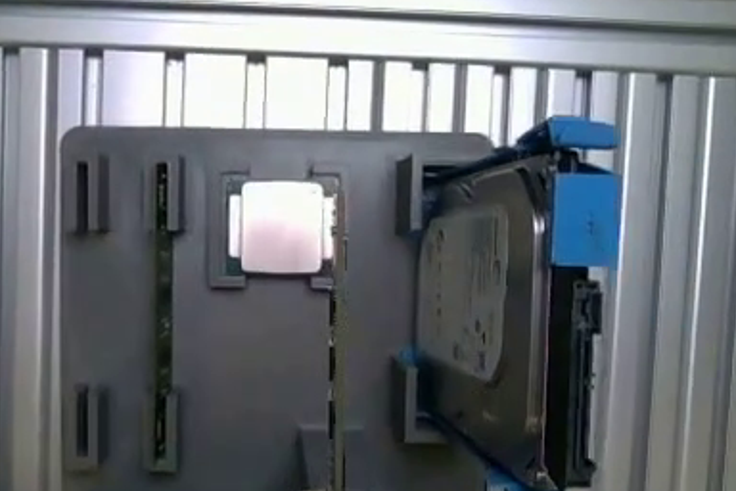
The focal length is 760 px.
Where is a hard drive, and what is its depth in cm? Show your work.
Position in the image: (526, 219)
Endpoints: (499, 466), (528, 136)
Size in pixels = √((528 - 499)² + (466 - 136)²) = 331 px
Actual size ≈ 10.7 cm
Distance from the camera = focal length · actual size / size in pixels = 760 · 10.7 / 331 = 24.6 cm
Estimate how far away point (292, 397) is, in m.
0.366
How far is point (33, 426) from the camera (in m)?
0.370
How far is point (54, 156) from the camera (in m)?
0.365
